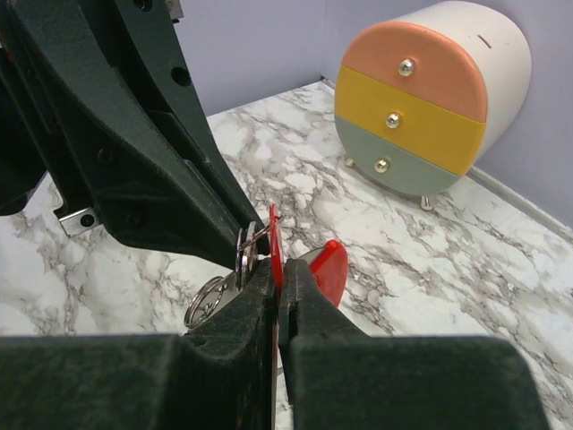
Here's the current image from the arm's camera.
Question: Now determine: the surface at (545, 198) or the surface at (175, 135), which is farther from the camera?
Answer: the surface at (545, 198)

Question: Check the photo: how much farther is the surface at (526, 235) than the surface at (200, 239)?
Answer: approximately 16.3 inches

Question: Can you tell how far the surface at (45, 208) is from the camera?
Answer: approximately 23.2 inches

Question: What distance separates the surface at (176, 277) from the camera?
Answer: approximately 19.8 inches

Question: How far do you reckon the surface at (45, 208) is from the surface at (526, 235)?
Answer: approximately 28.4 inches

